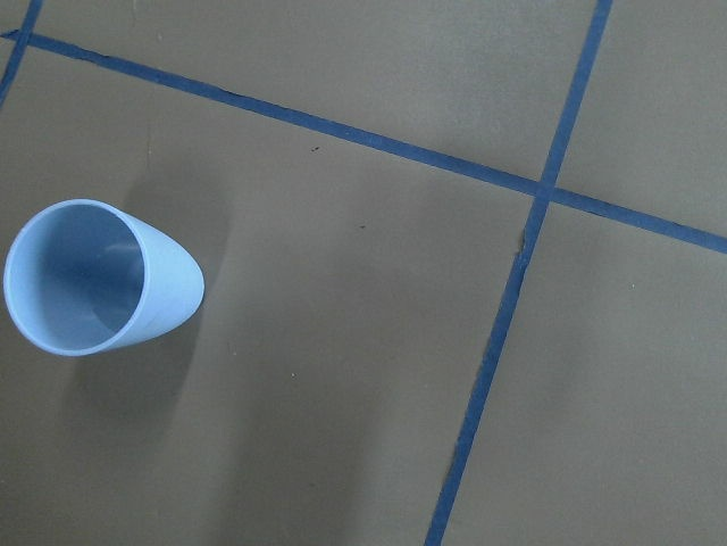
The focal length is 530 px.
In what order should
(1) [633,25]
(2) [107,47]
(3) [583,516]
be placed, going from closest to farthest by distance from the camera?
(3) [583,516]
(1) [633,25]
(2) [107,47]

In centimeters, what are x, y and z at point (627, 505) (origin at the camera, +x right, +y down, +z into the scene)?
(16.6, 14.8, 33.2)

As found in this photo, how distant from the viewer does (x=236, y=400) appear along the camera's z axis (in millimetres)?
356

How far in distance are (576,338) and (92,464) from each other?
33.8 centimetres

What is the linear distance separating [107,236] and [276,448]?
0.569 feet

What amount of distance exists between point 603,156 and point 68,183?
0.375 meters

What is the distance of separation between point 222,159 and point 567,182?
9.35 inches

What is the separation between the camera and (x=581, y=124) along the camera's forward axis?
0.353 metres

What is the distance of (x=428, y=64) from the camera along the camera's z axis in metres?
0.365

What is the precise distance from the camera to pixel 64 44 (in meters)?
0.388

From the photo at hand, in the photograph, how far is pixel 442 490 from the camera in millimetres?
341

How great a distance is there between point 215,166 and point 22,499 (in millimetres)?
268

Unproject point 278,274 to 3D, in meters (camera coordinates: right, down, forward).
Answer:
(-0.059, 0.002, 0.361)

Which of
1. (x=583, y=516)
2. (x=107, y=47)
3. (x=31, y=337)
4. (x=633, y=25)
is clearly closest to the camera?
(x=31, y=337)

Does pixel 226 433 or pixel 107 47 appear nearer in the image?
pixel 226 433

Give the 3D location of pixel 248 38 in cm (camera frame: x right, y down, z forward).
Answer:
(-8.4, -16.7, 37.7)

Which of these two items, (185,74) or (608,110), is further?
(185,74)

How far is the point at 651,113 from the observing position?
349mm

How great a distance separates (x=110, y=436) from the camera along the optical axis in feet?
1.185

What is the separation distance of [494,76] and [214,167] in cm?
20.5

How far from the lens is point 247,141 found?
0.371 meters

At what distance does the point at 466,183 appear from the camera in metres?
0.356

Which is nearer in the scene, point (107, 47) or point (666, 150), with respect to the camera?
point (666, 150)
